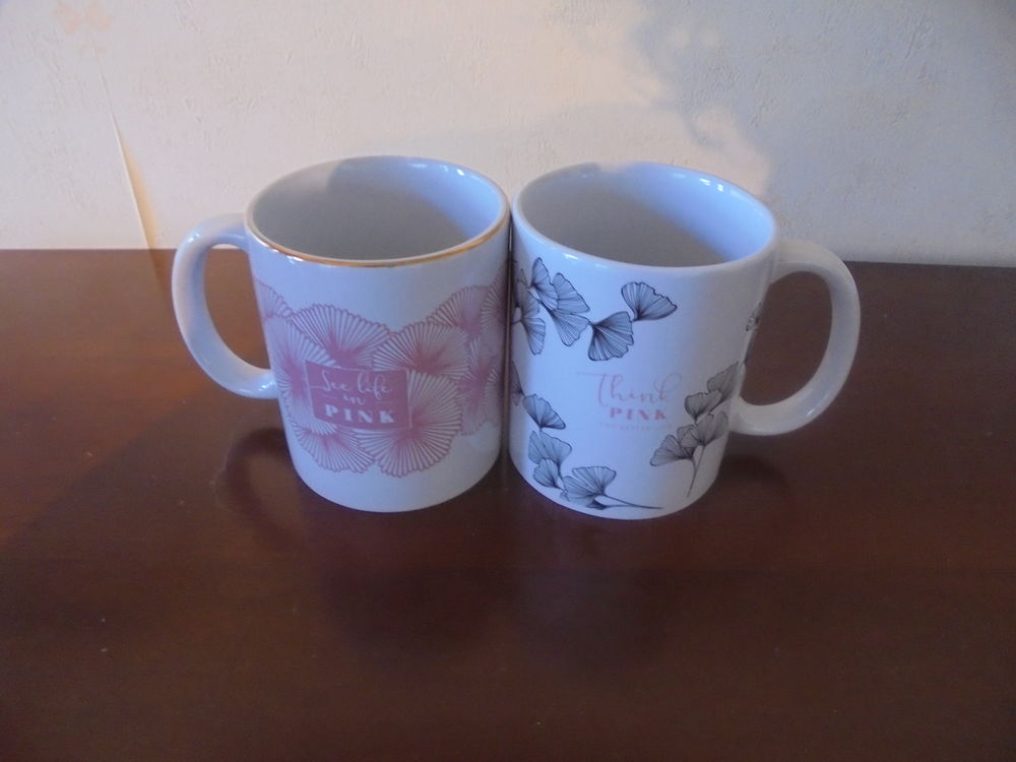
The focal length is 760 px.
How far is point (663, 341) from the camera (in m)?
0.224
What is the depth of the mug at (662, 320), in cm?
26.4
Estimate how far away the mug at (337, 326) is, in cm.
26.7
